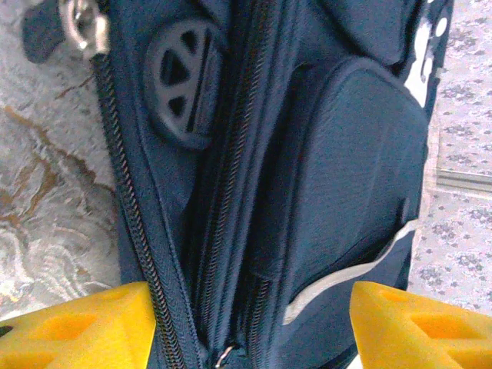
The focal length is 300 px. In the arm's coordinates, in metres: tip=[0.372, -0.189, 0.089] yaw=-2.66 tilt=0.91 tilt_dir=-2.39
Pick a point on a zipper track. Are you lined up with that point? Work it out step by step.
Zipper track: pixel (130, 207)
Spot straight below the gripper: (221, 282)
Gap right in the picture ≈ -0.025 m
Gap up in the picture ≈ 0.031 m
Picture right, in the arm's axes = (cos(yaw), sin(yaw)) = (cos(-2.66), sin(-2.66)) = (-0.886, -0.463)
Picture up, in the arm's axes = (-sin(yaw), cos(yaw)) = (0.463, -0.886)
Move = gap right * picture right + gap up * picture up = -0.025 * (-0.886, -0.463) + 0.031 * (0.463, -0.886) = (0.037, -0.016) m
Goal = tip + move = (0.372, -0.189) + (0.037, -0.016) = (0.409, -0.205) m
Distance to move = sqrt(0.037^2 + (-0.016)^2) = 0.040 m
Lined up (within 0.02 m)? 0.040 >= 0.02, so no
